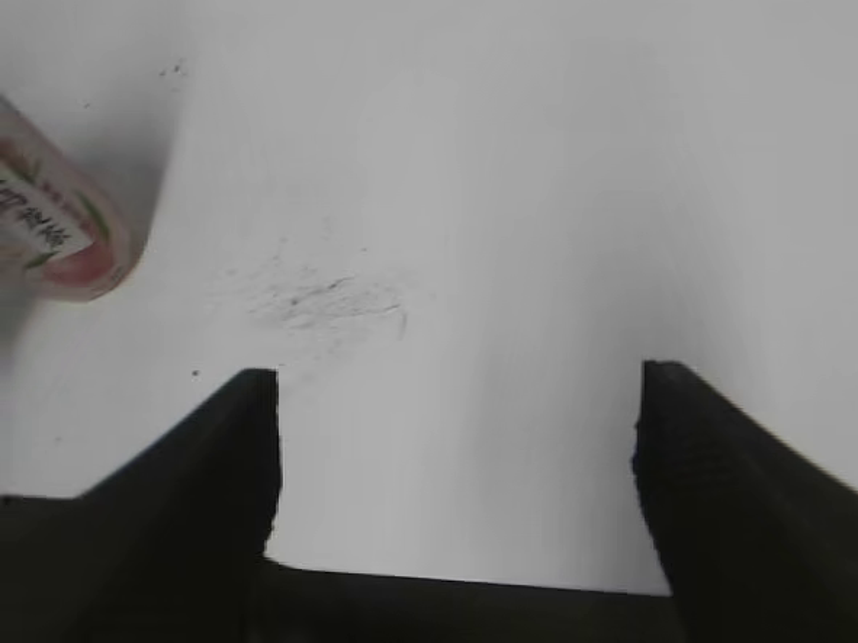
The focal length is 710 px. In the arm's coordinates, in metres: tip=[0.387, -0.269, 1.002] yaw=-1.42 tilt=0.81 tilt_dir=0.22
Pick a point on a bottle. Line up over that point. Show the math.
Bottle: at (66, 238)
Going straight down, the gripper lands at: (490, 506)
Gap right in the picture ~ -0.199 m
Gap up in the picture ~ 0.122 m
Picture right, in the arm's axes = (cos(yaw), sin(yaw)) = (cos(-1.42), sin(-1.42)) = (0.150, -0.989)
Picture up, in the arm's axes = (-sin(yaw), cos(yaw)) = (0.989, 0.150)
Move = gap right * picture right + gap up * picture up = -0.199 * (0.150, -0.989) + 0.122 * (0.989, 0.150) = (0.091, 0.215) m
Goal = tip + move = (0.387, -0.269) + (0.091, 0.215) = (0.478, -0.054) m
Length of the move = sqrt(0.091**2 + 0.215**2) = 0.233 m
Lined up before the move (within 0.02 m)? 0.233 >= 0.02, so no
